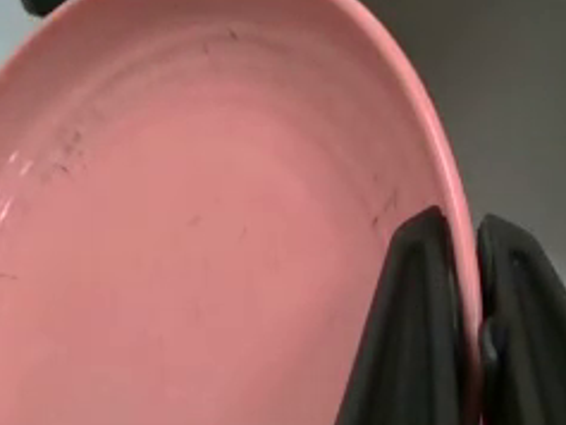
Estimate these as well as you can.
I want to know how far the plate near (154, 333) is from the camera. About 0.18 metres.
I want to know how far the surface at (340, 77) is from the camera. About 0.15 metres.
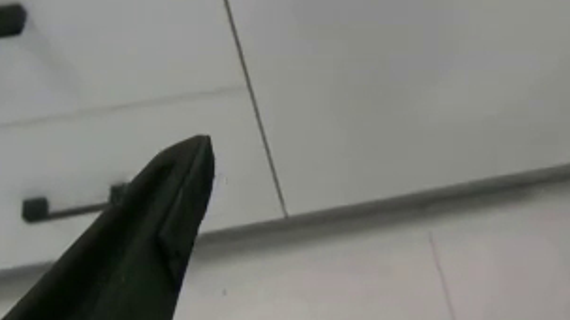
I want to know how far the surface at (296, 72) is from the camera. About 0.51 metres.
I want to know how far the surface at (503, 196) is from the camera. About 0.78 metres.
